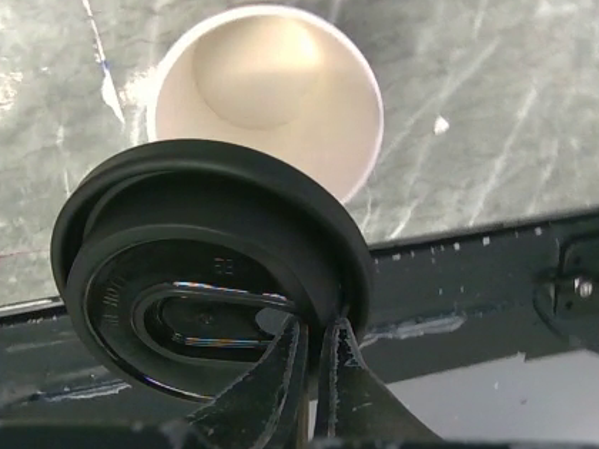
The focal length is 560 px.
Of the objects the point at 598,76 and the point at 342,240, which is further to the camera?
the point at 598,76

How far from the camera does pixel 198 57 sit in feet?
0.943

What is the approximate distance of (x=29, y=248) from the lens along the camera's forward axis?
32.9cm

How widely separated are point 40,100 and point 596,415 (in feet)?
1.633

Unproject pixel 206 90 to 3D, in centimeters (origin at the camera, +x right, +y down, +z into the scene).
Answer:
(-4.7, -6.9, 29.6)

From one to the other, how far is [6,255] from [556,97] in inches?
13.04

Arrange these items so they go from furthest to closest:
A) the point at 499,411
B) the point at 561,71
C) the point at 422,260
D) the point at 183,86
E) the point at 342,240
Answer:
the point at 499,411 → the point at 422,260 → the point at 561,71 → the point at 183,86 → the point at 342,240

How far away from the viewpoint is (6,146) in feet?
0.980

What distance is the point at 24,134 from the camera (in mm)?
297

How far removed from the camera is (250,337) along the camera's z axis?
15.8cm

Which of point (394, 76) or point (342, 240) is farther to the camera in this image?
point (394, 76)

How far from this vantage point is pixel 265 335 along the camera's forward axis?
15.6 cm

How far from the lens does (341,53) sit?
211 mm

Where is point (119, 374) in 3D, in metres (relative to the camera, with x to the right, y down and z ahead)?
(-0.052, 0.044, 0.164)

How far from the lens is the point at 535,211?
0.360 meters

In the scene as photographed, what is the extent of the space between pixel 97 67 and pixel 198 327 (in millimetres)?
178

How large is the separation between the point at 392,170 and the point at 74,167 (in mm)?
176

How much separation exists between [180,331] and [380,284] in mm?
228

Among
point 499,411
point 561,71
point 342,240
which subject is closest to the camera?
point 342,240

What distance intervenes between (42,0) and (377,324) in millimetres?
270

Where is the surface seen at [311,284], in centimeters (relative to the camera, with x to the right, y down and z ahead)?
(0.3, 1.5, 13.5)

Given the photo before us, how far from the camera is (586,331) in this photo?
0.417 metres

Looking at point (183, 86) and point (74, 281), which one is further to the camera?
point (183, 86)
